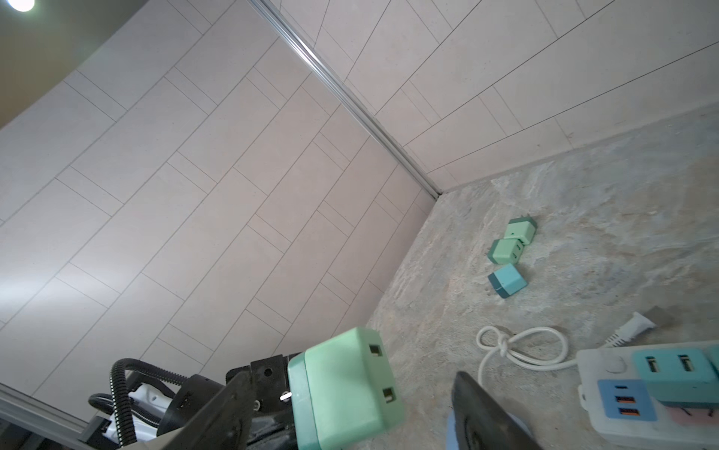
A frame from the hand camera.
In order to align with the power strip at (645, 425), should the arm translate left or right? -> right
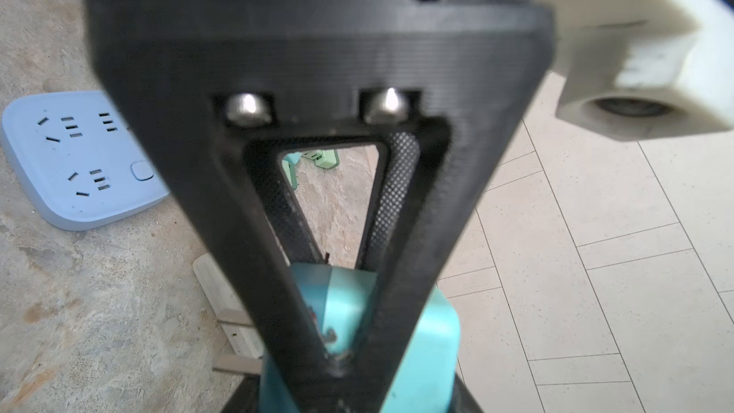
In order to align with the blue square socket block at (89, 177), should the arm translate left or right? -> left
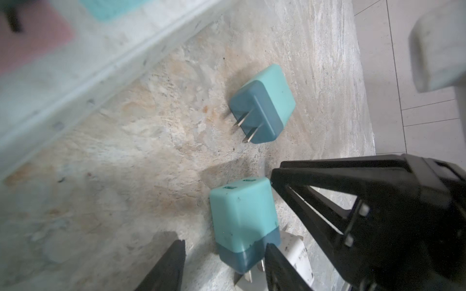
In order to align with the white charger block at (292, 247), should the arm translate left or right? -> right
